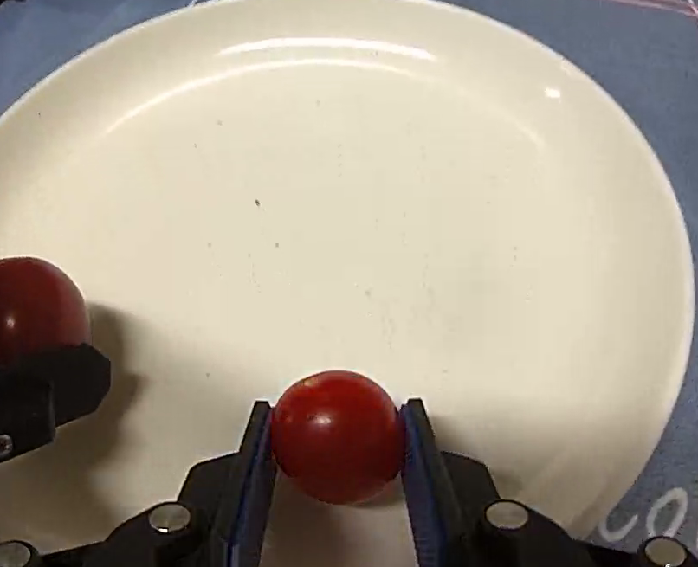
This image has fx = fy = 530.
range to the surface at (81,59): 20 cm.
range to the surface at (431,260): 16 cm.
range to the surface at (327,430): 10 cm.
